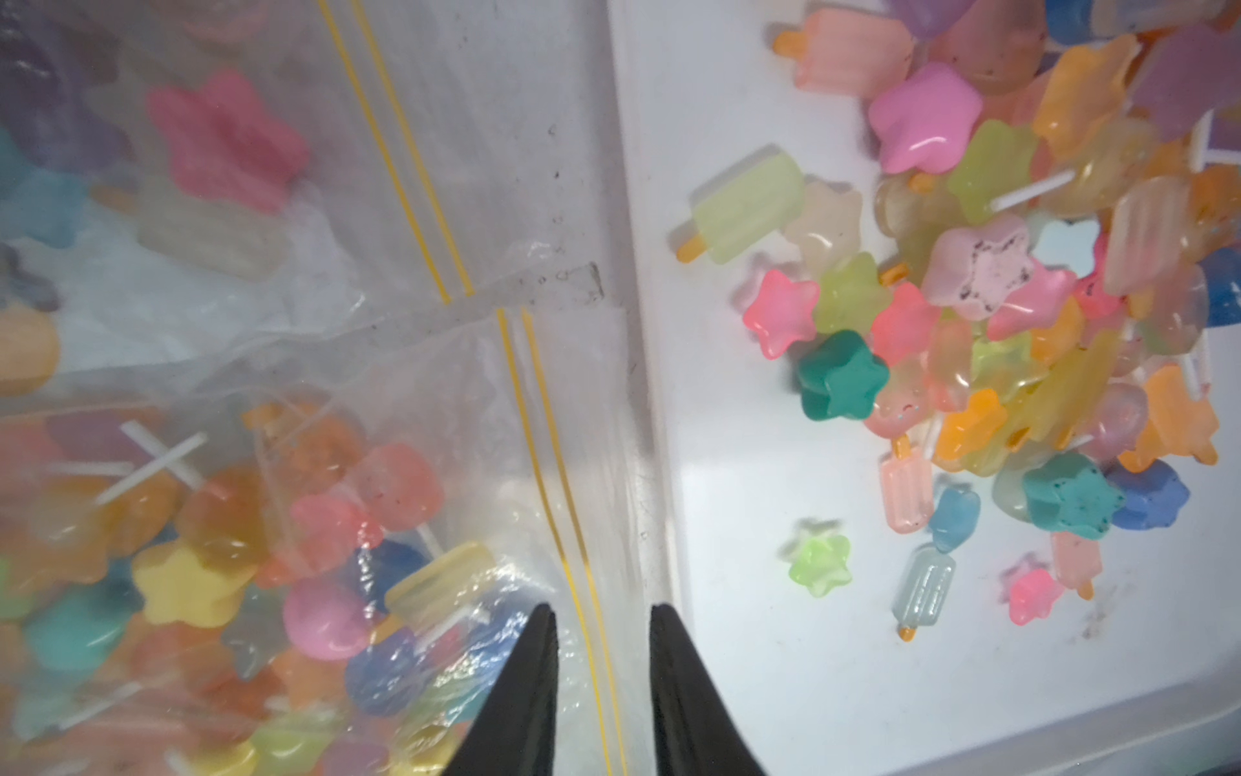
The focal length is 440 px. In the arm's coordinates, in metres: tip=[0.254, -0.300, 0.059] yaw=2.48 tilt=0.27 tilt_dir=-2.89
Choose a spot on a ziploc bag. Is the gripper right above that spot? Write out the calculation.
Ziploc bag: at (282, 564)
Going straight down, the gripper lands at: (591, 527)
Error right in the image: about -0.078 m
Error up in the image: about 0.005 m (as if seen from straight overhead; perspective puts the point's pixel below the landing spot)
Image right, in the arm's axes = (cos(yaw), sin(yaw)) = (cos(2.48), sin(2.48)) = (-0.789, 0.614)
Image up, in the arm's axes = (-sin(yaw), cos(yaw)) = (-0.614, -0.789)
Move = error right * image right + error up * image up = -0.078 * (-0.789, 0.614) + 0.005 * (-0.614, -0.789) = (0.058, -0.052) m
New position = tip + move = (0.254, -0.300) + (0.058, -0.052) = (0.312, -0.352) m
Length of the move = sqrt(0.058^2 + (-0.052)^2) = 0.078 m
Lined up (within 0.02 m)? 0.078 >= 0.02, so no
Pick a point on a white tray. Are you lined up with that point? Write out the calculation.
White tray: at (989, 699)
Going straight down, the gripper lands at: (591, 527)
Error right in the image: about 0.166 m
Error up in the image: about -0.095 m
Image right, in the arm's axes = (cos(yaw), sin(yaw)) = (cos(2.48), sin(2.48)) = (-0.789, 0.614)
Image up, in the arm's axes = (-sin(yaw), cos(yaw)) = (-0.614, -0.789)
Move = error right * image right + error up * image up = 0.166 * (-0.789, 0.614) + (-0.095) * (-0.614, -0.789) = (-0.073, 0.177) m
New position = tip + move = (0.254, -0.300) + (-0.073, 0.177) = (0.181, -0.123) m
Length of the move = sqrt((-0.073)^2 + 0.177^2) = 0.191 m
Lined up (within 0.02 m)? 0.191 >= 0.02, so no
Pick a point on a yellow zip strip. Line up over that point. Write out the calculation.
Yellow zip strip: at (359, 92)
Going straight down, the gripper lands at: (591, 527)
Error right in the image: about -0.047 m
Error up in the image: about 0.104 m
Image right, in the arm's axes = (cos(yaw), sin(yaw)) = (cos(2.48), sin(2.48)) = (-0.789, 0.614)
Image up, in the arm's axes = (-sin(yaw), cos(yaw)) = (-0.614, -0.789)
Move = error right * image right + error up * image up = -0.047 * (-0.789, 0.614) + 0.104 * (-0.614, -0.789) = (-0.027, -0.111) m
New position = tip + move = (0.254, -0.300) + (-0.027, -0.111) = (0.227, -0.411) m
Length of the move = sqrt((-0.027)^2 + (-0.111)^2) = 0.114 m
Lined up before the move (within 0.02 m)? 0.114 >= 0.02, so no
